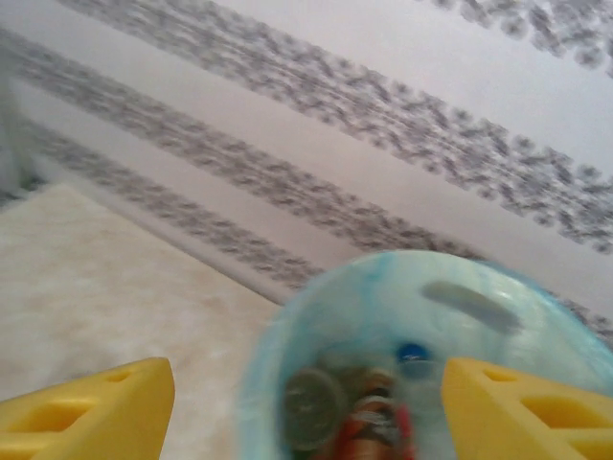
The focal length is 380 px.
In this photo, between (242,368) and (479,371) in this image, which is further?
(242,368)

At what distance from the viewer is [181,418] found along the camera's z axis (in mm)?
442

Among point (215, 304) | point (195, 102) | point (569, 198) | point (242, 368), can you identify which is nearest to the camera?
point (569, 198)

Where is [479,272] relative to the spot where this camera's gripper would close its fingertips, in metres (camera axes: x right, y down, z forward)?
(0.141, -0.004, 0.214)

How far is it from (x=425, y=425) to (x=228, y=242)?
35.8cm

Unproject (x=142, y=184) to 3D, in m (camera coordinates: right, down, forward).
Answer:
(-0.251, -0.076, 0.574)

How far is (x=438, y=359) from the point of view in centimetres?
36.4

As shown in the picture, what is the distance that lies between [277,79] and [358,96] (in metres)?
0.089

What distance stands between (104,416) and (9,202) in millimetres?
720

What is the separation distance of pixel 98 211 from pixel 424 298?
55.1 cm

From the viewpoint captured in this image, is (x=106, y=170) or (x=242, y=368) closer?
(x=242, y=368)

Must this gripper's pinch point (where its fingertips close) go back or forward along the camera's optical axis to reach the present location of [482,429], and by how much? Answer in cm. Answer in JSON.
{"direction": "back", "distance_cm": 1.8}

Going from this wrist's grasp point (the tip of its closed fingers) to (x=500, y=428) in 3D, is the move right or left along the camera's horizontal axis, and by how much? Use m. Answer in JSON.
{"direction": "right", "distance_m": 0.035}

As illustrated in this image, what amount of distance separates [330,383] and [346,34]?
306 mm

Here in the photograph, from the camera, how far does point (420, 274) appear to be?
0.312 meters

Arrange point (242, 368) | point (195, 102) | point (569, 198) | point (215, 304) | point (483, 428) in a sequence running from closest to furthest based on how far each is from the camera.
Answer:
point (483, 428) < point (569, 198) < point (195, 102) < point (242, 368) < point (215, 304)

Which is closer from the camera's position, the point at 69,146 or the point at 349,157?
the point at 349,157

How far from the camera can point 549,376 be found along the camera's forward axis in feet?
0.993

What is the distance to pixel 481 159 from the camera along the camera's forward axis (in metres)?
0.357

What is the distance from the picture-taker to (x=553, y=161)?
33.3cm

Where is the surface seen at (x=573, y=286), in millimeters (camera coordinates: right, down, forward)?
(279, 54, 391)

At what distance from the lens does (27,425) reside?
2.57 inches

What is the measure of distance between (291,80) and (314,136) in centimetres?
6.3

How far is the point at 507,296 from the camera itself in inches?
12.13

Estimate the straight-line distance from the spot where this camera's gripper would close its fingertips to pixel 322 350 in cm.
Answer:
23.4

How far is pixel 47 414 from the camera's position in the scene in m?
0.070

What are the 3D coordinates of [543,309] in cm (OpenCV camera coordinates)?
(18.8, 5.9, 29.6)
